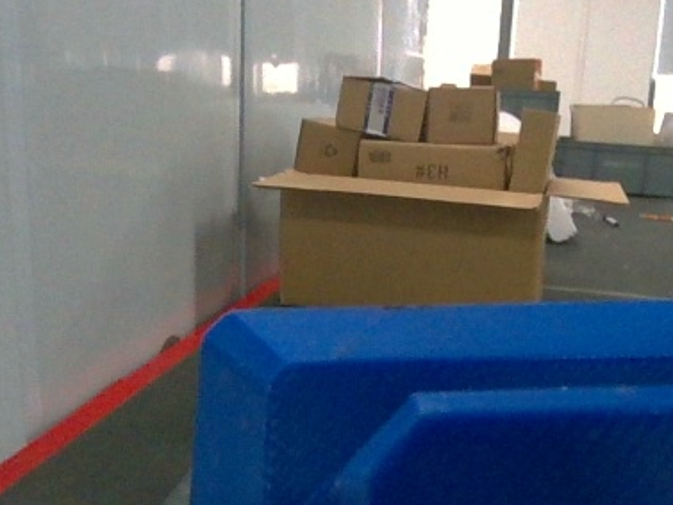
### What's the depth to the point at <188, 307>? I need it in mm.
1221 mm

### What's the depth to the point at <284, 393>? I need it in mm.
67 mm

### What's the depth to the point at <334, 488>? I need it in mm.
57 mm

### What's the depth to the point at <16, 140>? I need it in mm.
801 mm

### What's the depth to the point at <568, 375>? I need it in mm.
65 mm

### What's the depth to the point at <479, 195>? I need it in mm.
1143 mm

